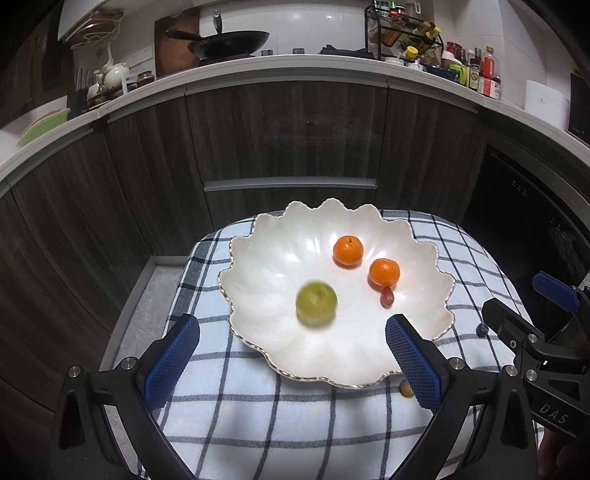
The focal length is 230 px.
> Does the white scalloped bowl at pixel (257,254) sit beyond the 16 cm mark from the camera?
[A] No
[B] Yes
[B] Yes
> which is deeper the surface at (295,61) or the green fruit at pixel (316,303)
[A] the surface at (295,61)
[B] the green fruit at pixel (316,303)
[A] the surface at (295,61)
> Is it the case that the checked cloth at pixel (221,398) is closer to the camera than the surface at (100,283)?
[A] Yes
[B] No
[A] Yes
